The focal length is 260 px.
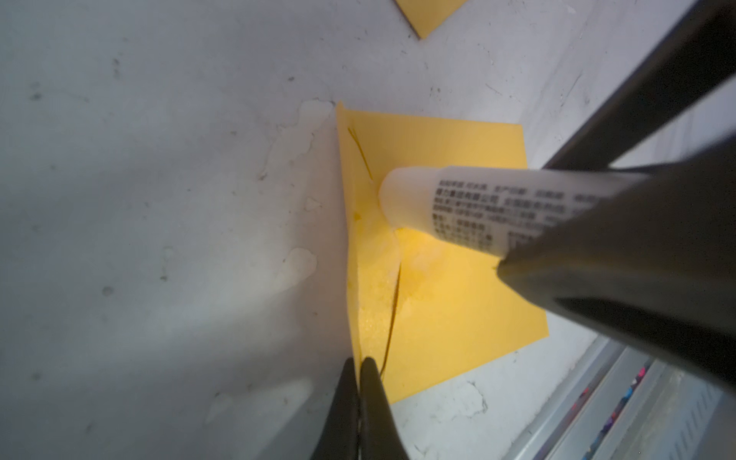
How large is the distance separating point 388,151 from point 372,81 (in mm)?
29

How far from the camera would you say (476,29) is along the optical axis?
0.133 m

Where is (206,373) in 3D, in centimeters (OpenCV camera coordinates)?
(-4.9, 4.3, 8.1)

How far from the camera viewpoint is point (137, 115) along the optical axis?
0.252ft

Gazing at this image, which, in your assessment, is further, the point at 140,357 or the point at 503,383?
the point at 503,383

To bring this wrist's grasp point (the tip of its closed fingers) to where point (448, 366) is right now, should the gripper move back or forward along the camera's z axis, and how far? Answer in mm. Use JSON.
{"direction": "forward", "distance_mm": 20}

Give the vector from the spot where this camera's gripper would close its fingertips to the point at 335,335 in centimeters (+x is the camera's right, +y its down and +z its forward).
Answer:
(-1.0, -1.2, 0.2)

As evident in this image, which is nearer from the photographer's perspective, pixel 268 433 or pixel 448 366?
pixel 268 433

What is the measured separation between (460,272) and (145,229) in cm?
11.9

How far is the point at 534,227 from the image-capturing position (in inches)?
2.40

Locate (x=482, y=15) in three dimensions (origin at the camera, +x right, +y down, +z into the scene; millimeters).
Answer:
(64, -104, 136)

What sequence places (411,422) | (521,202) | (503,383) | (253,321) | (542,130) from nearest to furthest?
(521,202), (253,321), (411,422), (503,383), (542,130)

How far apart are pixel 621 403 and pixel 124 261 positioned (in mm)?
279

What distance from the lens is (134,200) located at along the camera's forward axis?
0.248 feet

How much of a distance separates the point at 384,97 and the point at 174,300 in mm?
103

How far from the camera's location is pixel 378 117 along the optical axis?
10.6 centimetres

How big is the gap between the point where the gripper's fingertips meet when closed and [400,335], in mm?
21

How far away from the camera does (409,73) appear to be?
0.115 m

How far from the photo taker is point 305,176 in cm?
9.5

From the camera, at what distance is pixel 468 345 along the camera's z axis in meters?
0.119

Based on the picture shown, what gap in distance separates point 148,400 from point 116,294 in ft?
0.099

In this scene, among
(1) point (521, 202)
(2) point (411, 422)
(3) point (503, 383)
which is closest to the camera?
(1) point (521, 202)

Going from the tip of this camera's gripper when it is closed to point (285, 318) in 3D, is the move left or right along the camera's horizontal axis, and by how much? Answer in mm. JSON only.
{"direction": "left", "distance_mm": 27}

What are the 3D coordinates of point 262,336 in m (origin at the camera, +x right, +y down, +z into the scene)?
(-0.034, 0.035, 0.087)

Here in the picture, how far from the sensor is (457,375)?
117mm

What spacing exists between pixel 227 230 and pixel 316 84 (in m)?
0.060

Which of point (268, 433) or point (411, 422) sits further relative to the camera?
point (411, 422)
